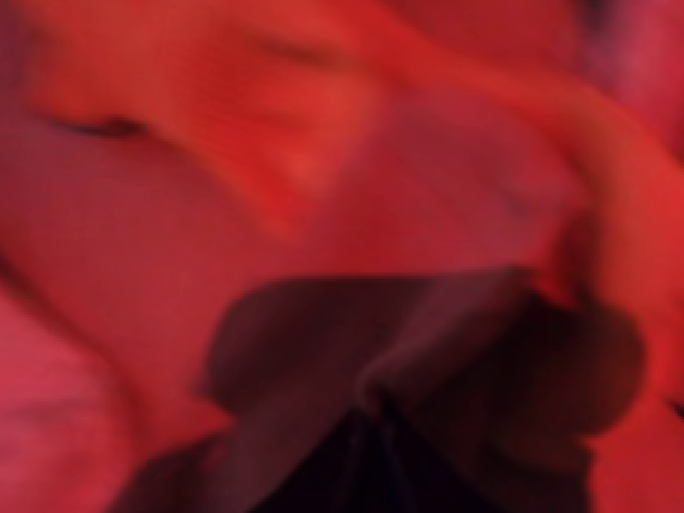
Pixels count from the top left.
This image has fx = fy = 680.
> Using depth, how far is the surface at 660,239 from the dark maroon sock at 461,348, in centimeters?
~4.2 cm
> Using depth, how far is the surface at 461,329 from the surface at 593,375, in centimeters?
~2.6 cm
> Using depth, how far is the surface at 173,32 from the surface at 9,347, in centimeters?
~9.8 cm
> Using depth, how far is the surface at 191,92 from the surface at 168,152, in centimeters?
~3.8 cm
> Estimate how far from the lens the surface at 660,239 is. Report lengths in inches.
~4.6 in
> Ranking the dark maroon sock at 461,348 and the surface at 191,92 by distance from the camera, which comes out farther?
The surface at 191,92
